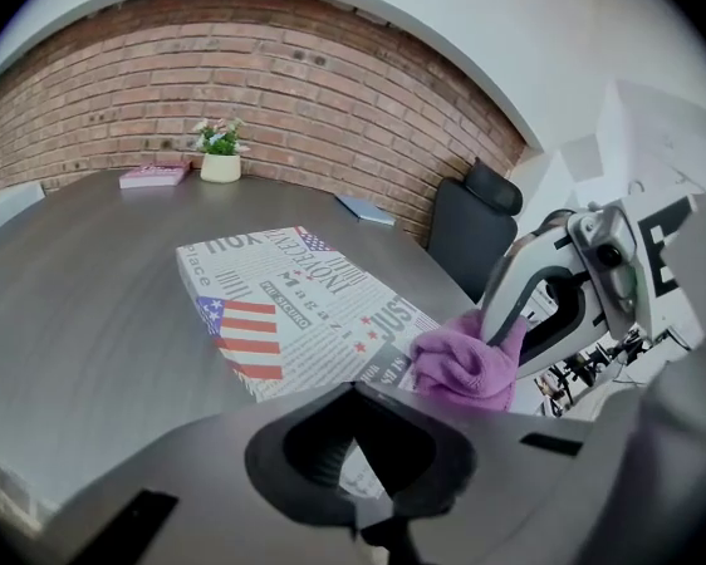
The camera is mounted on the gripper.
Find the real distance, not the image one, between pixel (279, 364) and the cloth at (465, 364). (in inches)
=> 4.6
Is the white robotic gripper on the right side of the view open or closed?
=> Closed on the fabric.
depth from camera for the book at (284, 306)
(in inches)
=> 5.7
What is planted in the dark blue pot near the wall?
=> The pot near the wall is cream-coloured rather than dark blue, and it contains flowers with green leaves.
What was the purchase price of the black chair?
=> The price of the black chair cannot be determined from the photo.
